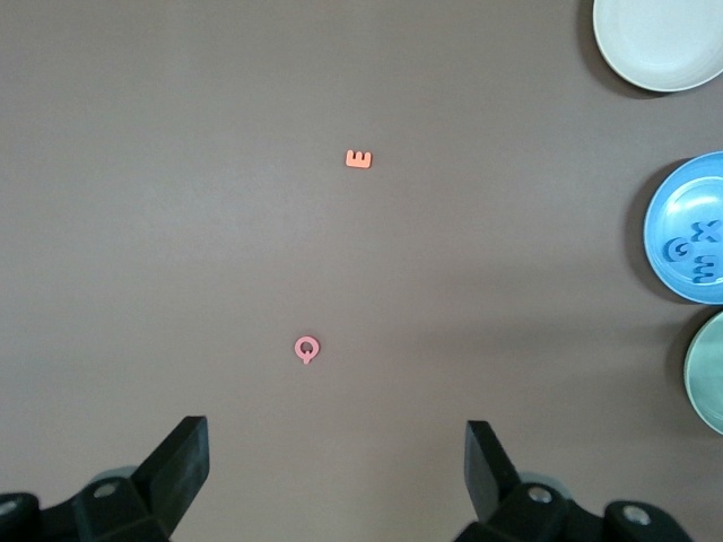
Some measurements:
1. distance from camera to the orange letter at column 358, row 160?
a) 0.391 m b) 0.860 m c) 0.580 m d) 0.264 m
c)
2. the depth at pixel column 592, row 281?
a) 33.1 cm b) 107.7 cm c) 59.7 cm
c)
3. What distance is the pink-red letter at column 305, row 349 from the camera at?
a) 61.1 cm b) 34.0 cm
a)
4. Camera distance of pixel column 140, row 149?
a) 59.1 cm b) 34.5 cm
a)
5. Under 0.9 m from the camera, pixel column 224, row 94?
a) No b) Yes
b)
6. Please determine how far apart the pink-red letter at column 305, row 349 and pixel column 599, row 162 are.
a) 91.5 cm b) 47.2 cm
b)
